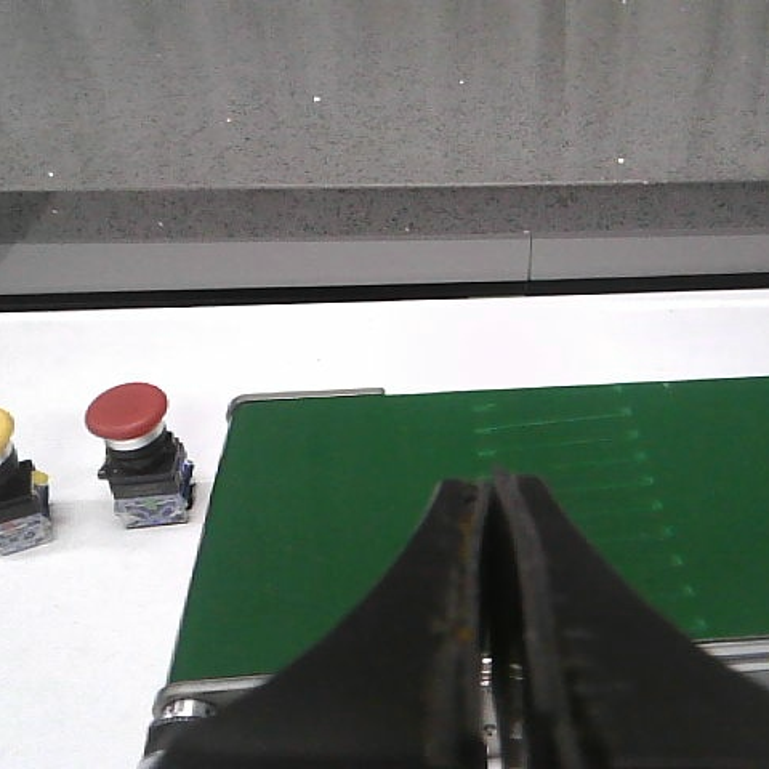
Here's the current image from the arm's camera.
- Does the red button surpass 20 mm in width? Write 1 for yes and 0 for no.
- 1
